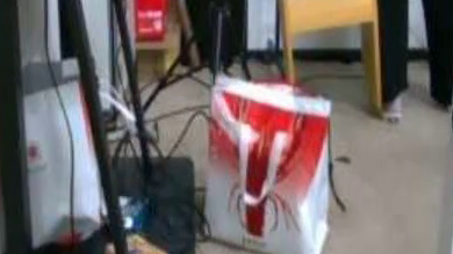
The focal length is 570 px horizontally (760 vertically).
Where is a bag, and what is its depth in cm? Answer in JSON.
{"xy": [268, 129], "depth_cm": 130.2}
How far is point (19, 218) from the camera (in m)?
1.06
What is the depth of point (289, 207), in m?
1.30
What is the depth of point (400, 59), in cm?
212.3
